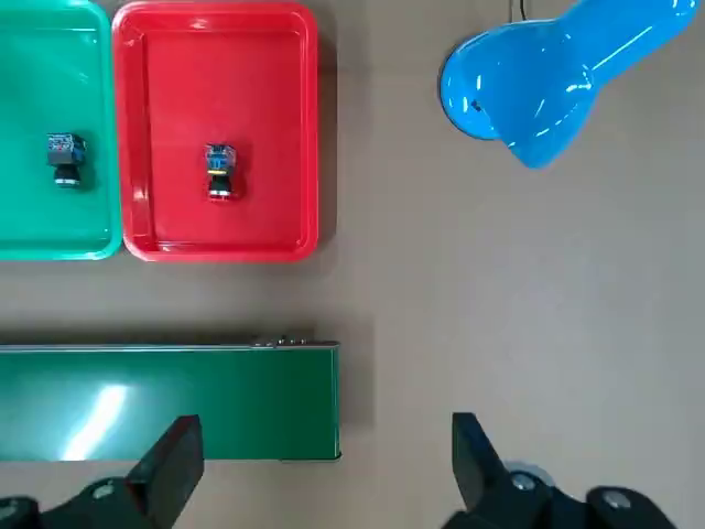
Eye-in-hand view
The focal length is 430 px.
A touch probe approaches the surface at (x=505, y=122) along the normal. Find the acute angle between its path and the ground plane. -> 87°
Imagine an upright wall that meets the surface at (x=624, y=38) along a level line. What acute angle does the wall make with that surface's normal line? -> 21°
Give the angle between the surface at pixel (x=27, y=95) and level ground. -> 1°
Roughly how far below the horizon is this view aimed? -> 84°
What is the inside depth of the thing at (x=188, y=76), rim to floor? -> 30 millimetres
